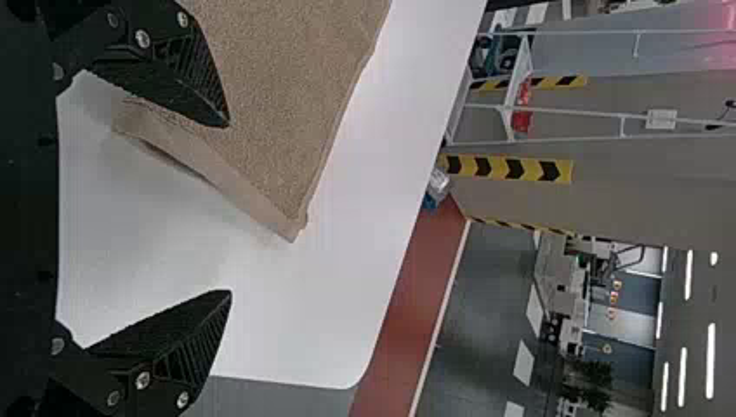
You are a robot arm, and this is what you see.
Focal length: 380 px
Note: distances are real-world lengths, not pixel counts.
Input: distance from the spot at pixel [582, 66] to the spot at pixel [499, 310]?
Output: About 3.01 m
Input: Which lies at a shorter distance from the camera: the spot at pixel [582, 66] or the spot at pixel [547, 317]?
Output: The spot at pixel [582, 66]
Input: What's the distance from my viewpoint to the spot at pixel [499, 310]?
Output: About 4.46 m
